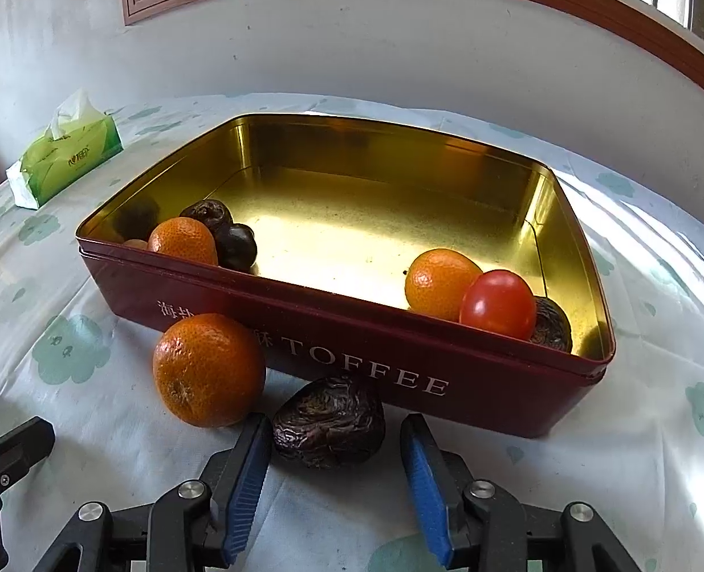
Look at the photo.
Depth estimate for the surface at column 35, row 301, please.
about 16.4cm

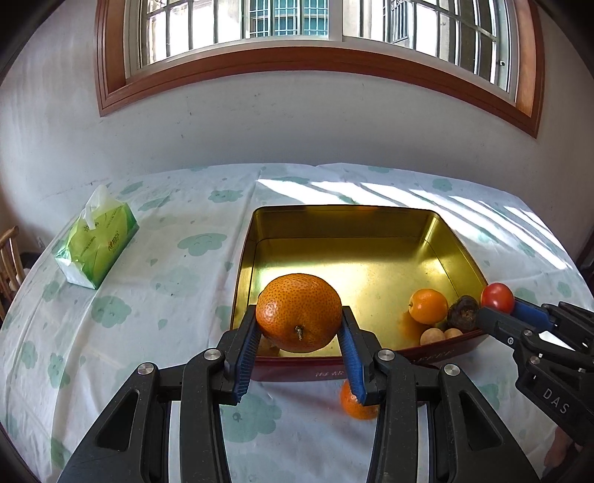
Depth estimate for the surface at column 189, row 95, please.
about 46.4cm

